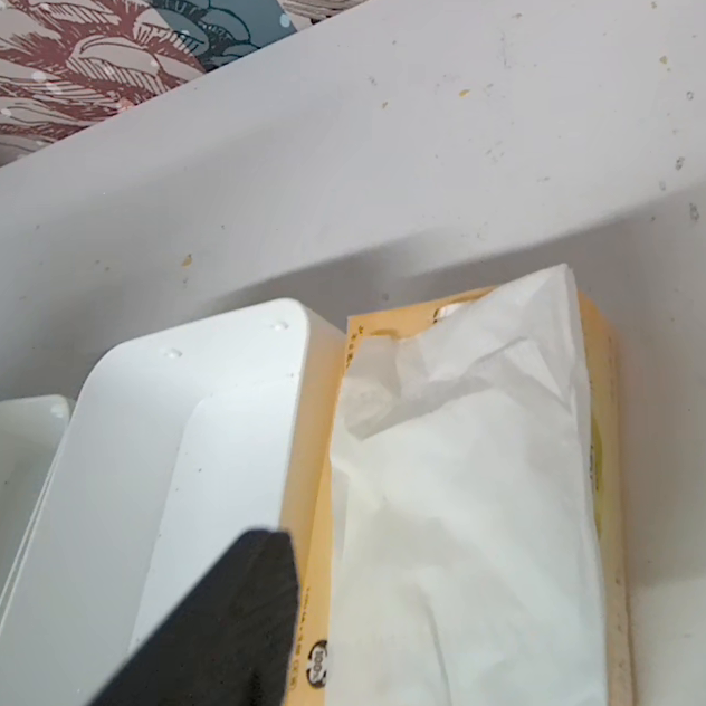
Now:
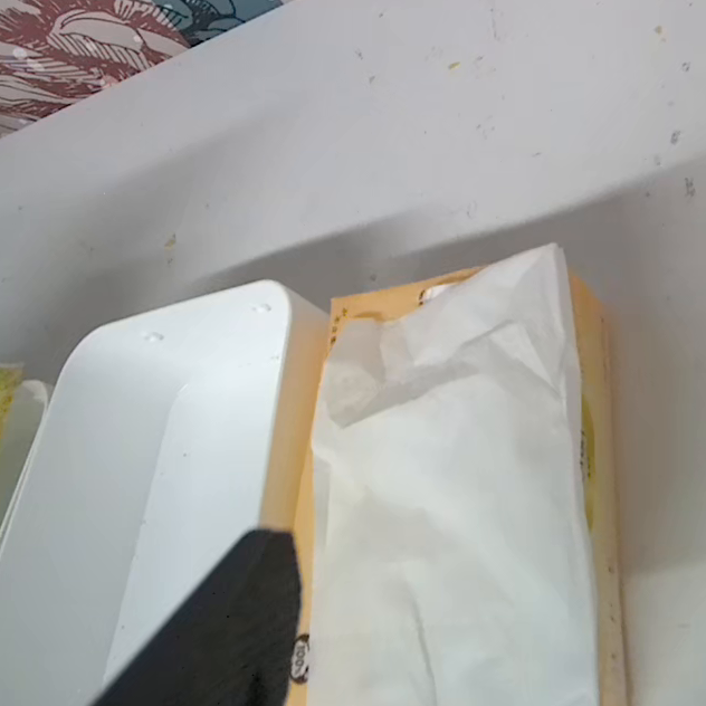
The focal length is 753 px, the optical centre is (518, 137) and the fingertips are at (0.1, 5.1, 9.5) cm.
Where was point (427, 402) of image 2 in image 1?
[441, 416]
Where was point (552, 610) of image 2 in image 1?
[563, 615]
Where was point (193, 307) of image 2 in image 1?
[212, 324]
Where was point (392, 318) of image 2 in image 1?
[408, 336]
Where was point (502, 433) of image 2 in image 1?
[515, 445]
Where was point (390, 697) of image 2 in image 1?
[405, 700]
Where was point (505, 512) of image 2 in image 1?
[517, 521]
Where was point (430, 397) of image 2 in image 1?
[445, 410]
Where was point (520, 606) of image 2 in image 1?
[531, 611]
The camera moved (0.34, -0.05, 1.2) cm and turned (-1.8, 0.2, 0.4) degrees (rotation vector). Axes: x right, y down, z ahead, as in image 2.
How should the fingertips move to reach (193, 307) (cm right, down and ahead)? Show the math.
Same point in image 1: (212, 324)
Lens distortion: small
Without the rotation = (212, 324) rotated by (1.8, -0.2, -0.4) degrees = (212, 301)
Shift in x = 212 − 193 = 19 px
Pixels from centre = 212 − 518 = -306 px
Depth = (focal length × move right − pixels from centre × move ahead) / shift = (753 × 0.34 − (-306) × 1.2) / 19 = (256.02 − (-367.2)) / 19 = 623.22 / 19 = 32.8 cm
Right of the camera ≈ -14.2 cm
Down from the camera ≈ 6.9 cm
From the fingertips = (right, down, depth) − fingertips = (-14.2, 6.9, 32.8) − (0.1, 5.1, 9.5) = (-14.3, 1.8, 23.3) cm
If I closed now, would that point be between the fingertips? no
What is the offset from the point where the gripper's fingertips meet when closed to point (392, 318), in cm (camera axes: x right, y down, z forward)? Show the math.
Same point in image 1: (408, 336)
Lens distortion: small
Without the rotation = (408, 336) rotated by (1.8, -0.2, -0.4) degrees = (407, 312)
Shift in x = 407 − 392 = 15 px
Pixels from centre = 407 − 518 = -111 px
Depth = (focal length × move right − pixels from centre × move ahead) / shift = (753 × 0.34 − (-111) × 1.2) / 15 = (256.02 − (-133.2)) / 15 = 389.22 / 15 = 25.9 cm
Right of the camera ≈ -4.3 cm
Down from the camera ≈ 5.8 cm
From the fingertips = (right, down, depth) − fingertips = (-4.3, 5.8, 25.9) − (0.1, 5.1, 9.5) = (-4.4, 0.7, 16.4) cm
If I closed now, would that point be between the fingertips? no
